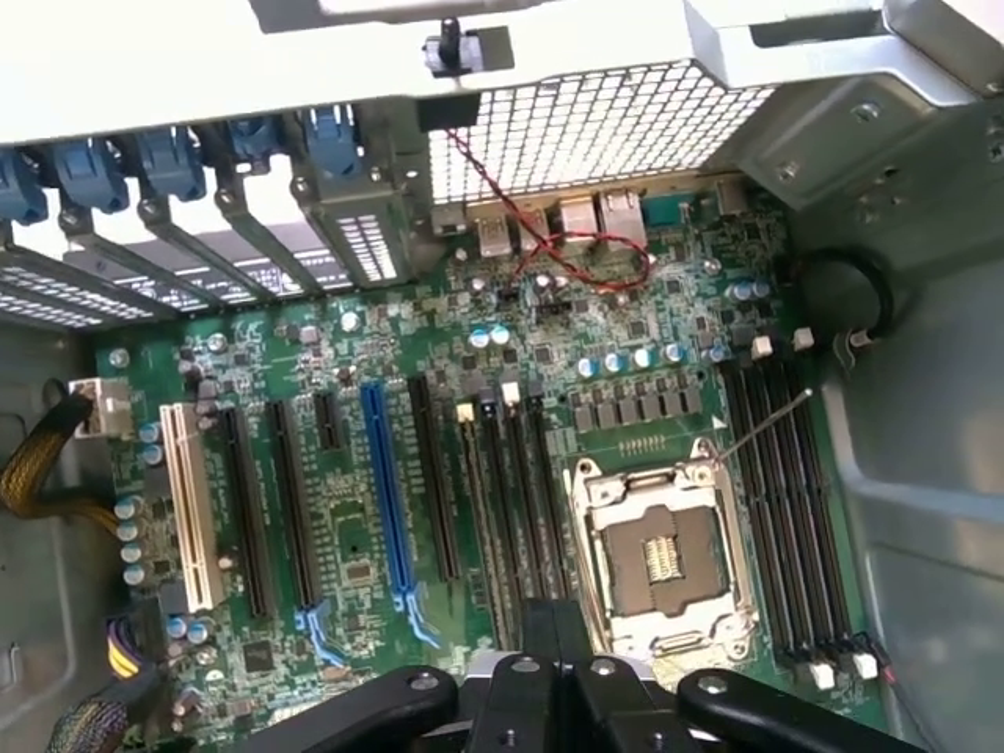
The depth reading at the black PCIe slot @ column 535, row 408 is 271 mm.
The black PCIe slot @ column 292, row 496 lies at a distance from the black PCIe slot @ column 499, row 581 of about 97 mm.
